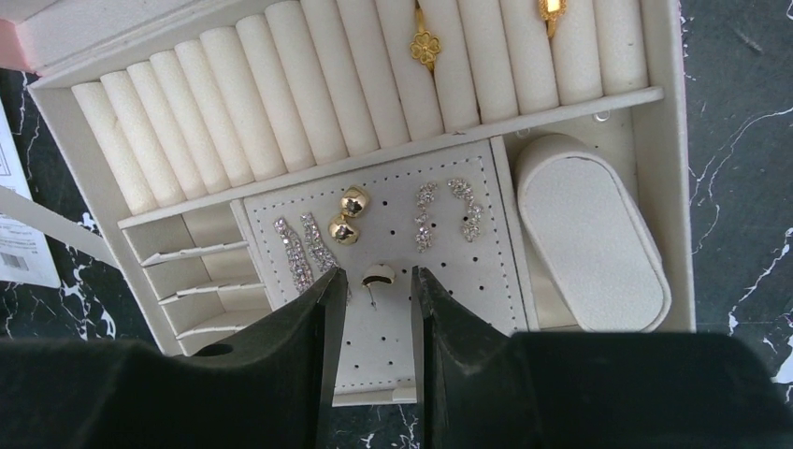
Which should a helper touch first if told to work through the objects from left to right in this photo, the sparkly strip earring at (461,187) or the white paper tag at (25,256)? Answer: The white paper tag.
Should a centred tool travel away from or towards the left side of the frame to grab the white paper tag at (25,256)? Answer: Towards.
